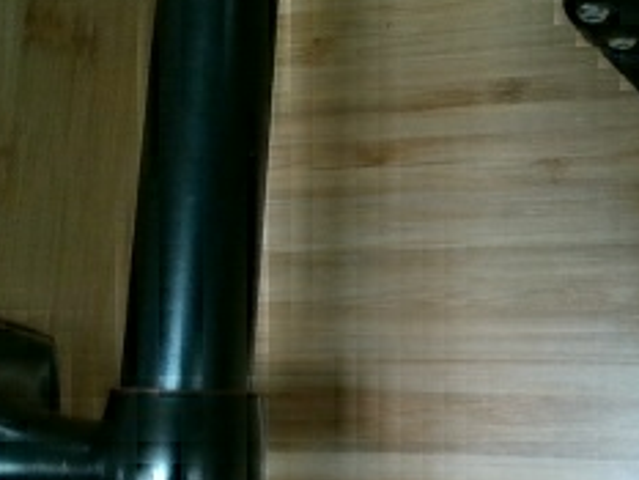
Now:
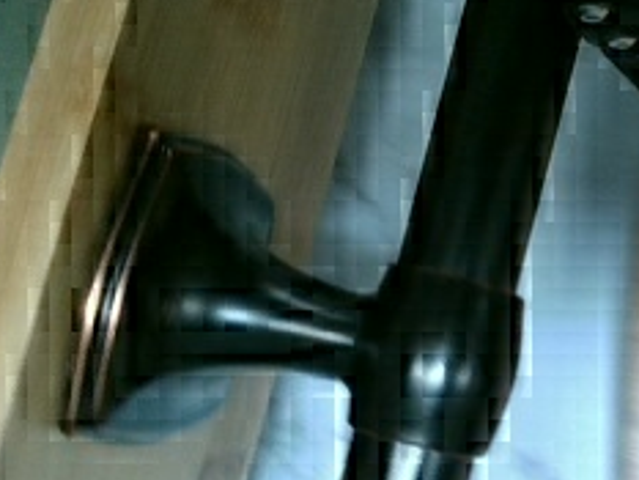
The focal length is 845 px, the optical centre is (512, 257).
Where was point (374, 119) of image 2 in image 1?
out of view
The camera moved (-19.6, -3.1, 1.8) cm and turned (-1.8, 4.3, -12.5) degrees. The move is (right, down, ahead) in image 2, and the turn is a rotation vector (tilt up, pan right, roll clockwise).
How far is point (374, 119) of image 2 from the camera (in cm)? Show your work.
Same point in image 1: out of view, so can't triangulate
Depth ≈ 24.0 cm
